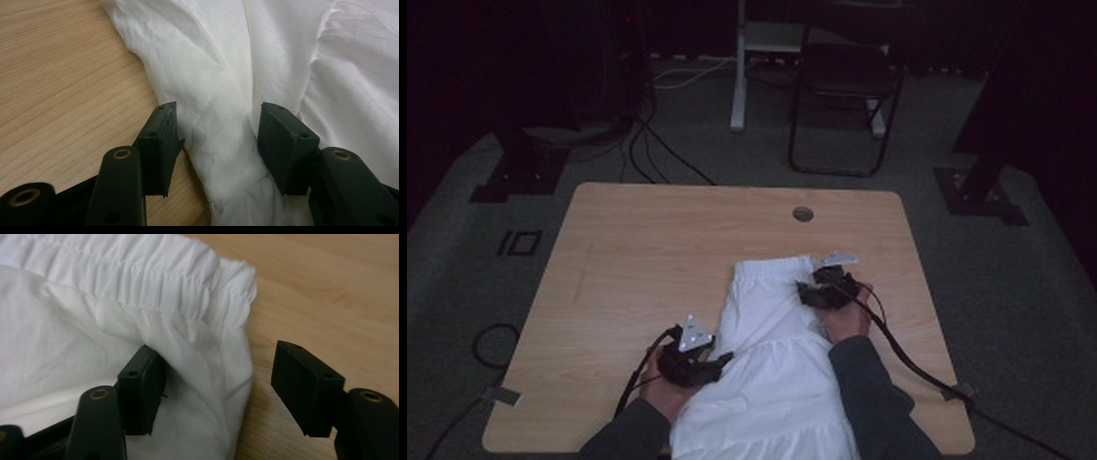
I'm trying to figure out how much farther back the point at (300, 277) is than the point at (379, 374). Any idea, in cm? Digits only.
3.2
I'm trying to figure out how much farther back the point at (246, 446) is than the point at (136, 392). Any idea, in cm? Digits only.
4.1
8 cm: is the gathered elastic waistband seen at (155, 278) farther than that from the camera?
yep
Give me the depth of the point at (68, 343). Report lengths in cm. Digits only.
10.6
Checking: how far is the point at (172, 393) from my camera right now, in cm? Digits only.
8.9
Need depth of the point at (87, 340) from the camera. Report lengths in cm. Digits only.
10.9
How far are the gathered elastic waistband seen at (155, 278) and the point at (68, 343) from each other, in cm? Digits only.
6.0
